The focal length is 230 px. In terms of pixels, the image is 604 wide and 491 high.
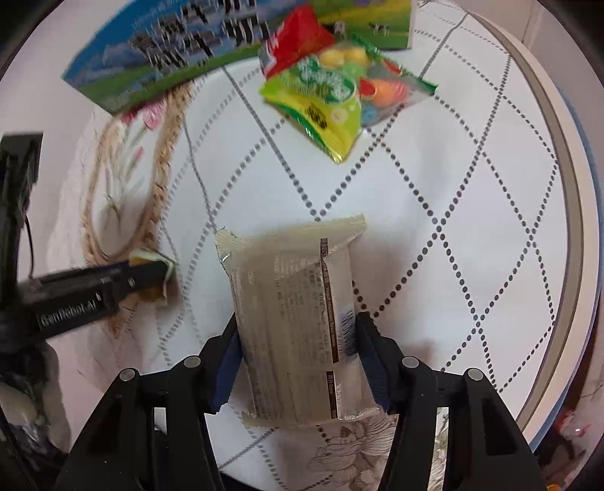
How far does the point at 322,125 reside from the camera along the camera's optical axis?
0.402 ft

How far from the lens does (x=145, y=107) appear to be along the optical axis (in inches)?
7.49

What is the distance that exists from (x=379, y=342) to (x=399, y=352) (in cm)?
1.0

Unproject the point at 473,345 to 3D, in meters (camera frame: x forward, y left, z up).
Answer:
(0.103, -0.103, -0.053)

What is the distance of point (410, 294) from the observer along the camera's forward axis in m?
0.113

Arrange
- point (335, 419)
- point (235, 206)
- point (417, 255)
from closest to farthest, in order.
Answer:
point (335, 419), point (417, 255), point (235, 206)

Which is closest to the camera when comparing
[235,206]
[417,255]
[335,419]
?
[335,419]

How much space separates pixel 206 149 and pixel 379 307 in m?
0.162

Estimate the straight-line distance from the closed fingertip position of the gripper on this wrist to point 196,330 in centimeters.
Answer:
7.9

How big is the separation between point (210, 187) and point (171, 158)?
68mm

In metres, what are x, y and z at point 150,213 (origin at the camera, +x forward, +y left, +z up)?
(0.174, 0.134, 0.039)

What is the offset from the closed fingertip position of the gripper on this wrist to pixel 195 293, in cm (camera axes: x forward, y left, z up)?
(2.0, 7.5, 1.1)

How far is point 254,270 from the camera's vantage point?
0.328 ft

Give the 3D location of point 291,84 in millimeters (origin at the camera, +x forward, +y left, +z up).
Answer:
(128, 6, 118)

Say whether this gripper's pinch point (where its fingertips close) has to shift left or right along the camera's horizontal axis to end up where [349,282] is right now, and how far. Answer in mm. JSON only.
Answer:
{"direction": "right", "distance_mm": 21}

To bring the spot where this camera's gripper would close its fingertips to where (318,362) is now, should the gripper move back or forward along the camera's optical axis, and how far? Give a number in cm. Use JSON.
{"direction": "back", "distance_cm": 3.5}

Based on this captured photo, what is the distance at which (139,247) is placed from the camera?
6.89 inches

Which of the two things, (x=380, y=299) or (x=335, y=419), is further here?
(x=380, y=299)

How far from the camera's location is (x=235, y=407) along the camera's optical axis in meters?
0.136

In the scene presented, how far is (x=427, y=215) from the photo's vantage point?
11.3 cm

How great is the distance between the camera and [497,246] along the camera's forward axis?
101 mm

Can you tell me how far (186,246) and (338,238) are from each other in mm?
112

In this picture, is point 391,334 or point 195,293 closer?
point 391,334

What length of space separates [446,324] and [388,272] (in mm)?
47

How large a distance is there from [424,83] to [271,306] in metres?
0.178

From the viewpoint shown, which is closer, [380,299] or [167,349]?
[380,299]

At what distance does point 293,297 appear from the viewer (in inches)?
3.81
